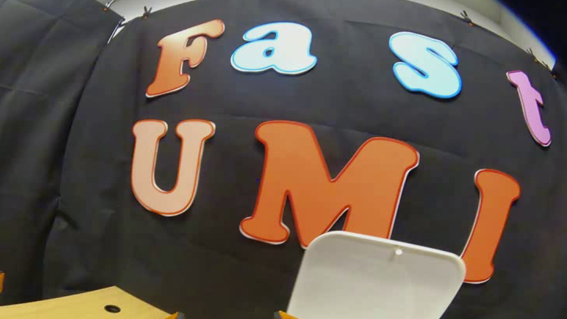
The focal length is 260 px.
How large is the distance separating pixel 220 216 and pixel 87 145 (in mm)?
584

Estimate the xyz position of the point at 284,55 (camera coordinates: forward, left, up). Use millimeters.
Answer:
(671, -19, 343)

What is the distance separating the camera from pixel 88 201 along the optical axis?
0.655m

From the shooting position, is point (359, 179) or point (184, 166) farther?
point (184, 166)

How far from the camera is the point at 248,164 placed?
630mm

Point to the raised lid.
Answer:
(375, 295)

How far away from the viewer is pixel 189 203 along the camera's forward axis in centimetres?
65.7

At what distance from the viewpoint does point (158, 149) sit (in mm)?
730

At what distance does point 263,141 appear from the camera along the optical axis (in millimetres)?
625

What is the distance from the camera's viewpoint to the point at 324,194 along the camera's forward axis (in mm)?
558

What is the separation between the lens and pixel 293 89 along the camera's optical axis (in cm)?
63.6

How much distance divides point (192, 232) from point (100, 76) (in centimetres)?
81.5

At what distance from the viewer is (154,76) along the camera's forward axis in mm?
818

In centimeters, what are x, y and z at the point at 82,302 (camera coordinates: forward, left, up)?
(47.3, 62.3, -49.3)

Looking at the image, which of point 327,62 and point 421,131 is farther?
point 327,62

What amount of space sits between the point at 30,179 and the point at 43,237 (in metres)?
0.256

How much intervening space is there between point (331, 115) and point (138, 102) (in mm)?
691
